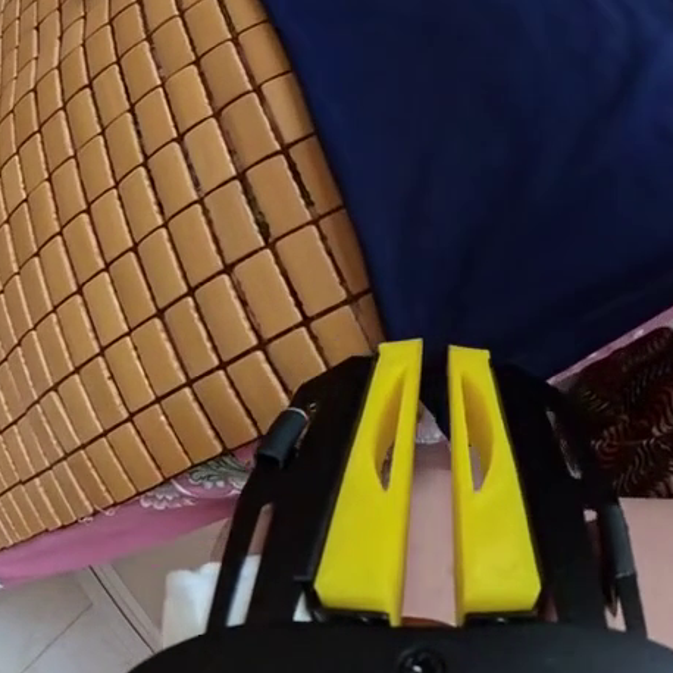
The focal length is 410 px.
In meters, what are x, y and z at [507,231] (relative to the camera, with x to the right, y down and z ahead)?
(0.091, -0.058, 0.206)

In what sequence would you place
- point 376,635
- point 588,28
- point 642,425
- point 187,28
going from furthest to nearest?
1. point 642,425
2. point 187,28
3. point 588,28
4. point 376,635

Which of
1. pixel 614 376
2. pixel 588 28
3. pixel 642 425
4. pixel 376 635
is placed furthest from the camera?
pixel 614 376

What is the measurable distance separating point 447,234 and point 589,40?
0.527 ft

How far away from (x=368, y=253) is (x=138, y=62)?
232 millimetres

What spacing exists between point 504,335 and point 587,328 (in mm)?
53

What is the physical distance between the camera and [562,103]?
7.55 inches

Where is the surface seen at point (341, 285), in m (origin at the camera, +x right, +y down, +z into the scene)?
(0.002, -0.028, 0.228)

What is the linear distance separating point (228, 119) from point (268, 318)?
0.128 m

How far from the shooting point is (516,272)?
208 millimetres

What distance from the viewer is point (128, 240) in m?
0.266

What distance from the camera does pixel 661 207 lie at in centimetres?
18.6

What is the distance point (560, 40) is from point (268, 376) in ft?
0.888

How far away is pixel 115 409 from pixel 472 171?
0.278 metres

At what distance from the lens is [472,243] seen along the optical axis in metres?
0.210

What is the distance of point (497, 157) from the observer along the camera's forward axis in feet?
0.664

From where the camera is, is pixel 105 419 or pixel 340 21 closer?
pixel 340 21

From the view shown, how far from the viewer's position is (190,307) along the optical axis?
0.255 meters

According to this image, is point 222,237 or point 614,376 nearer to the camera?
point 222,237

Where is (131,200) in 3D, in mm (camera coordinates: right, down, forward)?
(-143, -90, 263)

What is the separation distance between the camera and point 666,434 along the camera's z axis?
1.397 ft

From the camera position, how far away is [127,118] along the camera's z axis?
26.1 centimetres
